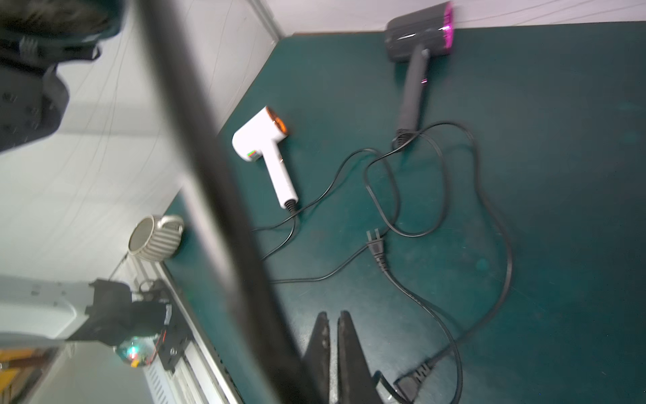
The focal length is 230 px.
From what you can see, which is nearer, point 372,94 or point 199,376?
point 199,376

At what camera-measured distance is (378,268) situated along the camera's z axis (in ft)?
1.121

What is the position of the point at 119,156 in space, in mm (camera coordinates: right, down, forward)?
(-514, -91, 548)

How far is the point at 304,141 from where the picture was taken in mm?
453

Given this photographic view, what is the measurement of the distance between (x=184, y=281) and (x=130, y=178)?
34.8 centimetres

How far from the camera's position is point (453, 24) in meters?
0.388

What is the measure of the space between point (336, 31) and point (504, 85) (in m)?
0.391

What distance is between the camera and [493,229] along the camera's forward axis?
313mm

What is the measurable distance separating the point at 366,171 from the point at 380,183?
1.28 inches

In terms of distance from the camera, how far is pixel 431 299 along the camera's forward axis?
31.2cm

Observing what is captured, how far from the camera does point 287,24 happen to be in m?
0.643

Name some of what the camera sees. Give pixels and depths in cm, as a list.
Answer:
- ribbed mug (153, 238): 45.7 cm
- white dryer (261, 146): 45.6 cm
- dark dryer (416, 35): 39.7 cm

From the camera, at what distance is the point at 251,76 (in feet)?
2.343

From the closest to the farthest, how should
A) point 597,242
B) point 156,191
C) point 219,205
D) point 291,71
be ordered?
point 219,205, point 597,242, point 291,71, point 156,191

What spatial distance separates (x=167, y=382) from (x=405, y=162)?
0.517 meters

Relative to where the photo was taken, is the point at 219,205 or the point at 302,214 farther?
the point at 302,214

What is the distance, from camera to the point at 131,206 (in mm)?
603

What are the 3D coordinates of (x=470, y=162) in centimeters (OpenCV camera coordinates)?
(21.8, -5.0, 35.5)
